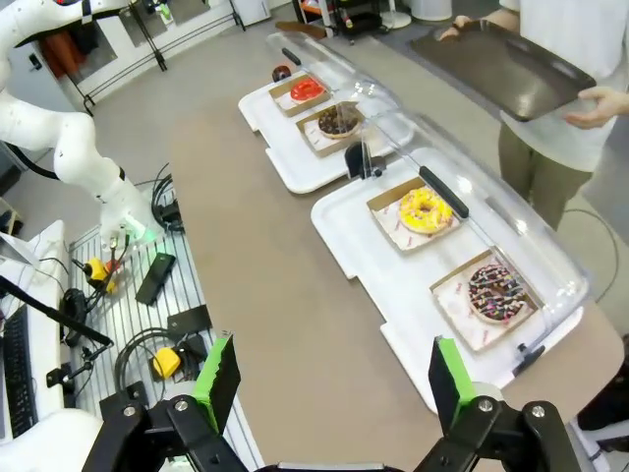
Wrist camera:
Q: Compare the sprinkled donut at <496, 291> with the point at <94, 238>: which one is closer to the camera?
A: The sprinkled donut at <496, 291>.
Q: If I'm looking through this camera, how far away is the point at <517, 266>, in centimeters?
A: 35.2 cm.
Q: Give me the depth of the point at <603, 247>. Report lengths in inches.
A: 53.6 in.
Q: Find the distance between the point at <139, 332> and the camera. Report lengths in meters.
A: 0.820 m.
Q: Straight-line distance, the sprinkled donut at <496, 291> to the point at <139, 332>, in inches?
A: 32.0 in.
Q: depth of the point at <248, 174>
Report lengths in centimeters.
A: 81.2 cm.
